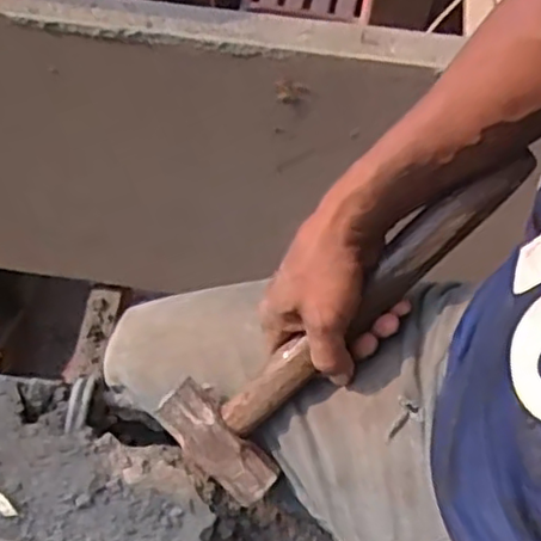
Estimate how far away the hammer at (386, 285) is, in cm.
52.8
